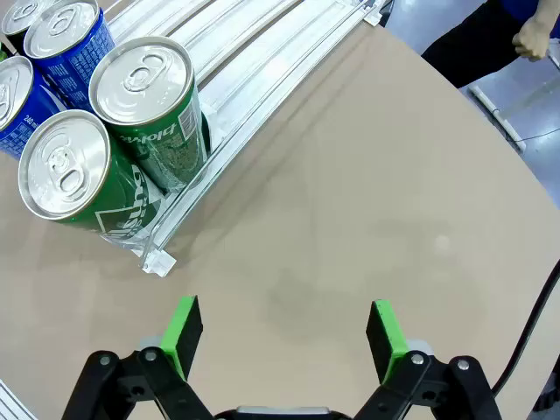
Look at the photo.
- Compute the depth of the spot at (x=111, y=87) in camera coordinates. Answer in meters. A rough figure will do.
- around 0.13m
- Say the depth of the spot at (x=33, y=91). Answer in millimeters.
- around 121mm
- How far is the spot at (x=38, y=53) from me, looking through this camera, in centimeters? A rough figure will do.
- around 12cm
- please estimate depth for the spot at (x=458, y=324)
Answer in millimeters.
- around 282mm
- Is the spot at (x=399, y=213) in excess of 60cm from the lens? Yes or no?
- no
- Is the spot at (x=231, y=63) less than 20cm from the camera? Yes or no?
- no
